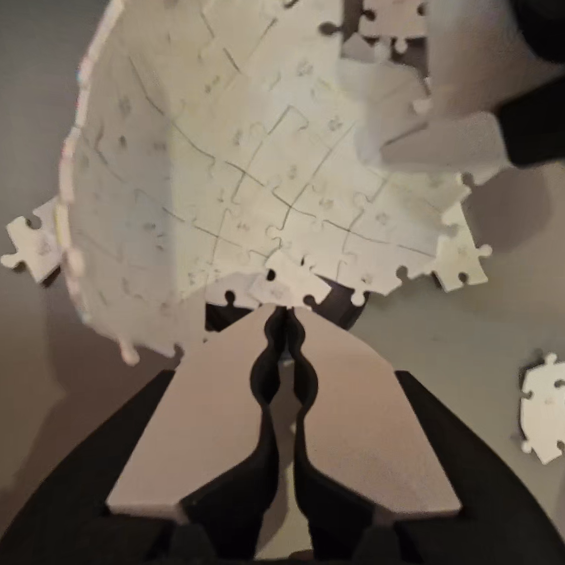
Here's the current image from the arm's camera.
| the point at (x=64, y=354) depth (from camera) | 15.6 cm |
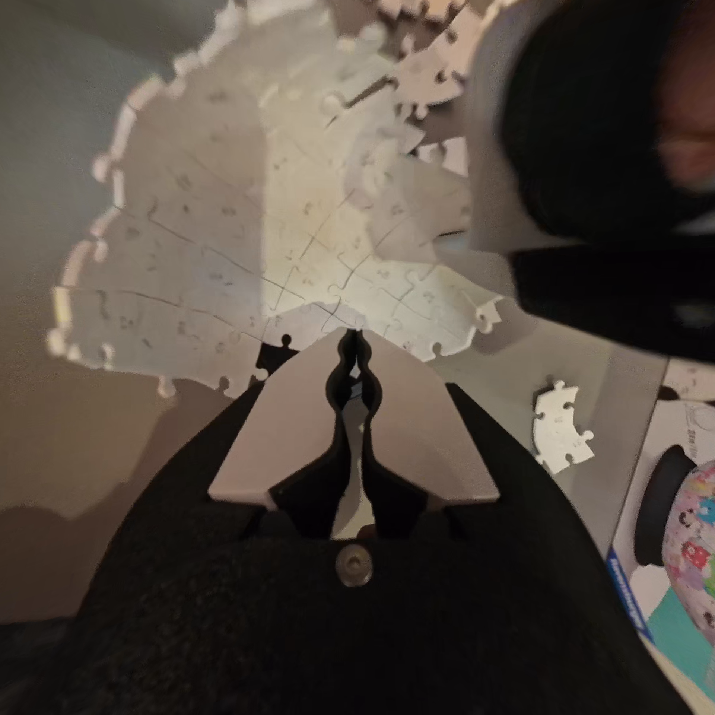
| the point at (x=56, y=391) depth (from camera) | 14.4 cm |
